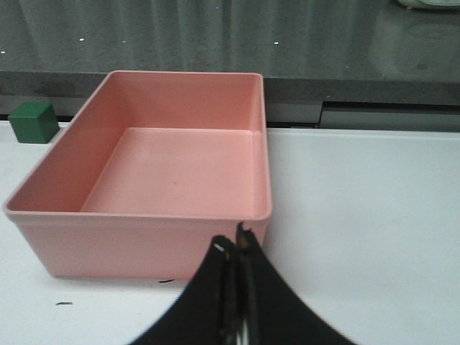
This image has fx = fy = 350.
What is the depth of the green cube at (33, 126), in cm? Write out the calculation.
Real size ≈ 6.6 cm
Endpoints: (33, 102), (33, 142)
Size in pixels = 142 - 102 = 40 px
Distance = focal length * real size / size in pixels = 350 * 6.6 / 40 = 57.8 cm
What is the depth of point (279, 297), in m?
0.077
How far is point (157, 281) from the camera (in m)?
0.374
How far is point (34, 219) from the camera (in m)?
0.315
